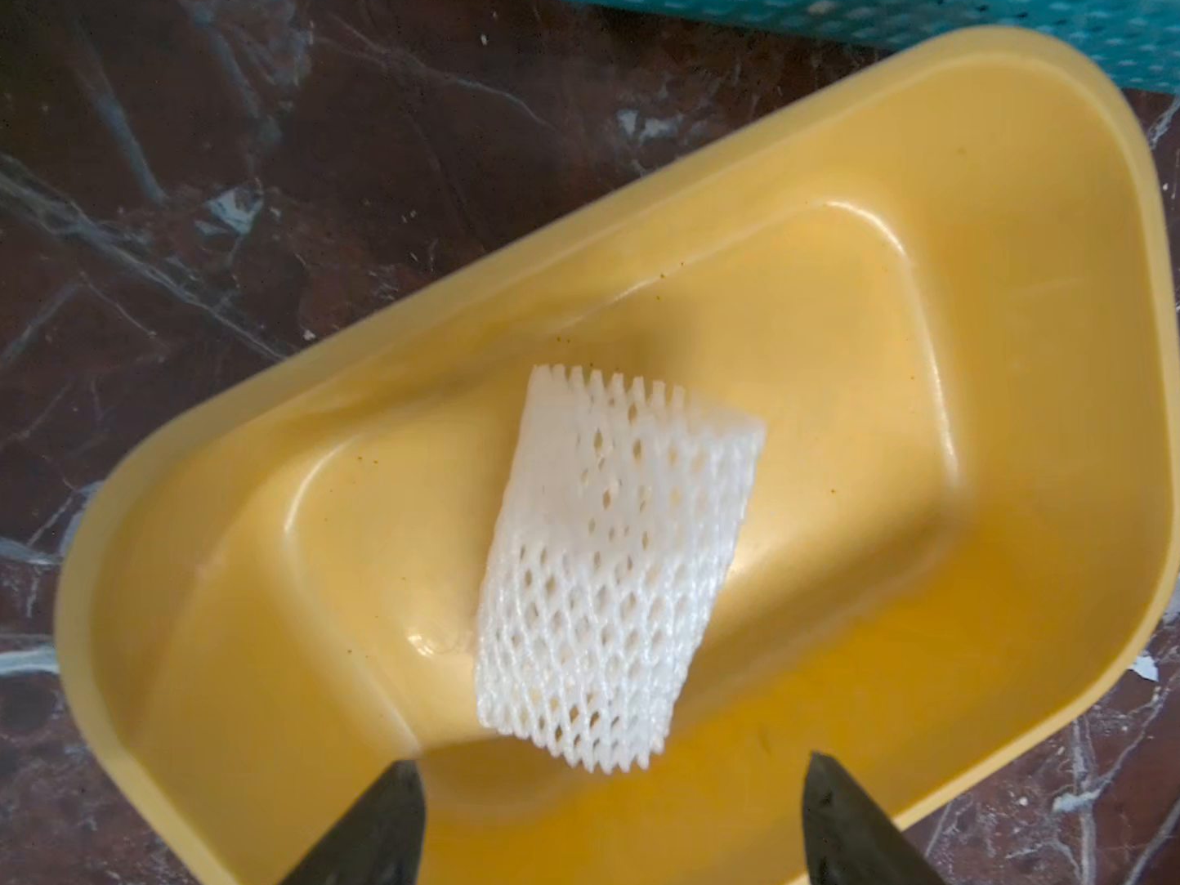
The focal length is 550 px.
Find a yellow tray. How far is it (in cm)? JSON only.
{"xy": [894, 272], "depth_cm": 17.9}
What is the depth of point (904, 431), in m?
0.192
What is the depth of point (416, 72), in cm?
14.5
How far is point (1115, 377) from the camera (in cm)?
14.2
